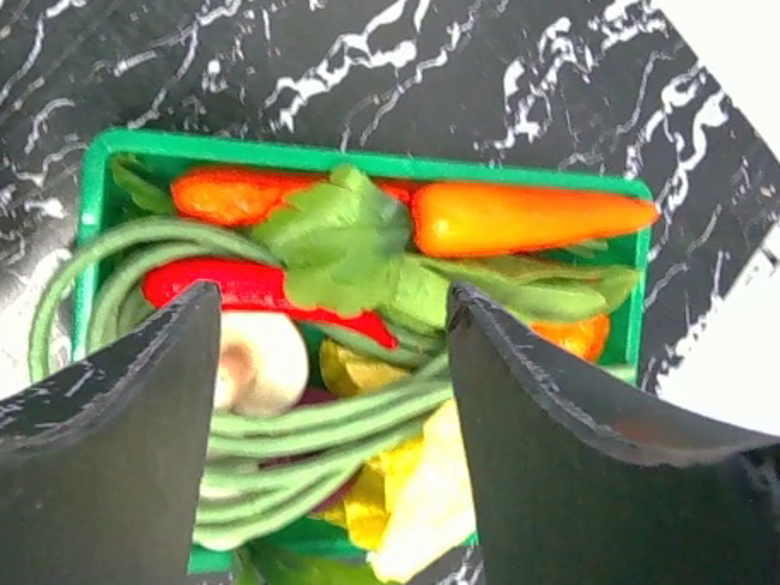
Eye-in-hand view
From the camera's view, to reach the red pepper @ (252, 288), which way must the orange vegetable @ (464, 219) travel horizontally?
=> left
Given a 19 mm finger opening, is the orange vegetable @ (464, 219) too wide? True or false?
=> true
